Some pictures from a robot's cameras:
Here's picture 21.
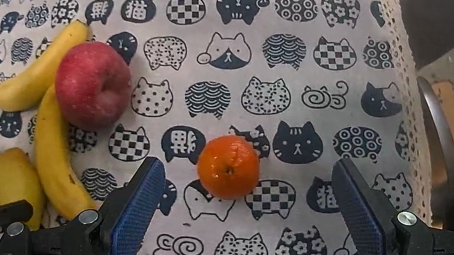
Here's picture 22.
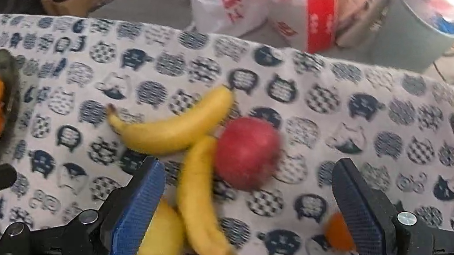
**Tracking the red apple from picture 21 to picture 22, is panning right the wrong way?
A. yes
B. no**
B

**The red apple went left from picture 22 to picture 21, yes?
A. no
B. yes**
B

